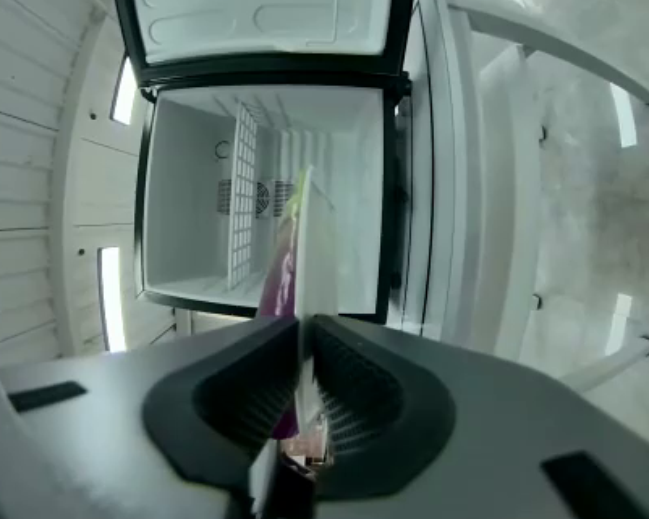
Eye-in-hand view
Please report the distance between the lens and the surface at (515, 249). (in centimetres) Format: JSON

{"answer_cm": 38.7}

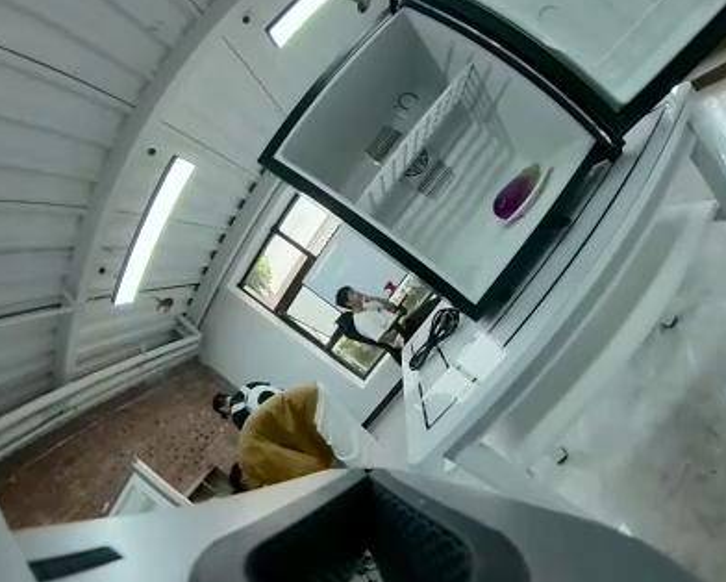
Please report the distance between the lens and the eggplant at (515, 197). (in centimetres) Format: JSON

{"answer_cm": 47.7}

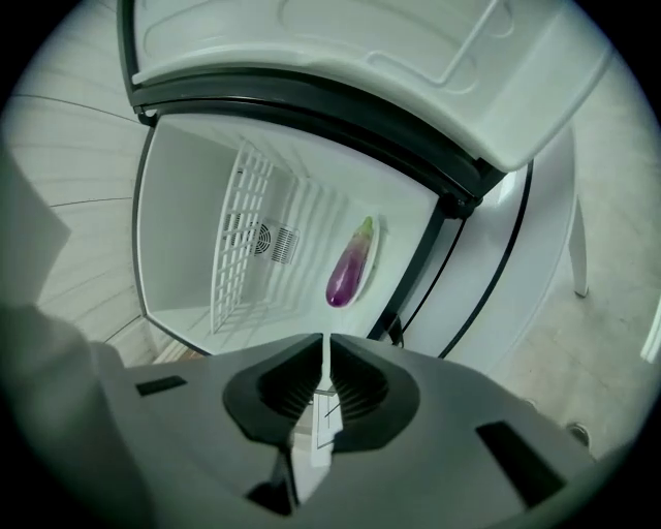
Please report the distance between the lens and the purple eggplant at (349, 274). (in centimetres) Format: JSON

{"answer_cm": 26.0}

